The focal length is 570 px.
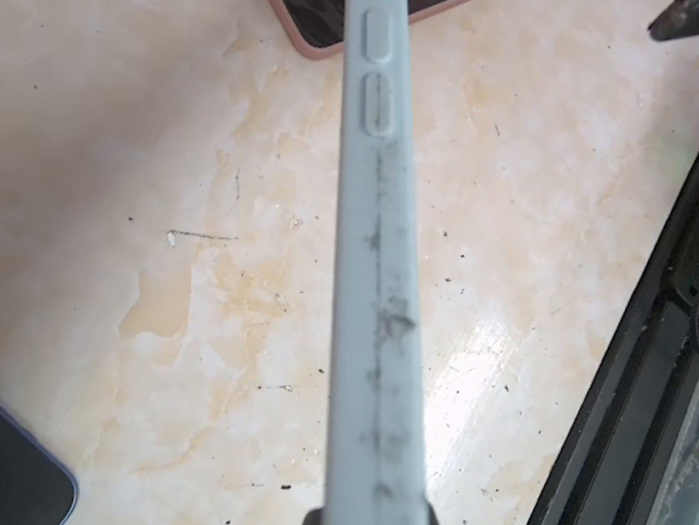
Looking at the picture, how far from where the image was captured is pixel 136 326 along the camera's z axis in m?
0.275

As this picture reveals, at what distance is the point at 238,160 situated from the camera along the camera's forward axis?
307mm

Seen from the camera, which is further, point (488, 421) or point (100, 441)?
point (488, 421)

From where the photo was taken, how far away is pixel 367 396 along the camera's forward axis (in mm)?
64

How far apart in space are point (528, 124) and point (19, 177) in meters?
0.298

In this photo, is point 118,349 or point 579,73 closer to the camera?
point 118,349

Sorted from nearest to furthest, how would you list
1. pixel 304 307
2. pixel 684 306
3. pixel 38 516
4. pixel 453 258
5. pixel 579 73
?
pixel 38 516
pixel 304 307
pixel 453 258
pixel 684 306
pixel 579 73

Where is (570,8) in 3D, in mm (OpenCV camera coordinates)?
(164, -177, 408)

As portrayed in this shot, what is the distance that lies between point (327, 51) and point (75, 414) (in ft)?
0.724

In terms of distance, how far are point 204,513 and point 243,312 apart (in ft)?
0.283

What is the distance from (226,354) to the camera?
0.935 feet

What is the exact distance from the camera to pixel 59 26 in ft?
0.961

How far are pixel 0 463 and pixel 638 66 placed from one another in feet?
1.490

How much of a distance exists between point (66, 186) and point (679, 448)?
369 millimetres

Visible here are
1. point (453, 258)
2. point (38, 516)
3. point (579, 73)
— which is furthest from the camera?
point (579, 73)

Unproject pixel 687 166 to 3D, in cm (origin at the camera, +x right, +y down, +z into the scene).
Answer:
(24.8, -6.7, 41.0)

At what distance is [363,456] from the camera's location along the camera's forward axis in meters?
0.061

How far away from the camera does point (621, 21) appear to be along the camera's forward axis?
422 millimetres

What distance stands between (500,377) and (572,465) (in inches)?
2.41

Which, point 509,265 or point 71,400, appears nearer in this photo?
point 71,400

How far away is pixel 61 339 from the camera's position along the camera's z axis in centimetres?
26.5

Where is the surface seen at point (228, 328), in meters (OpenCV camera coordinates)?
(-0.059, 0.029, 0.288)

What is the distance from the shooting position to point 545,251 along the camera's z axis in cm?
35.5
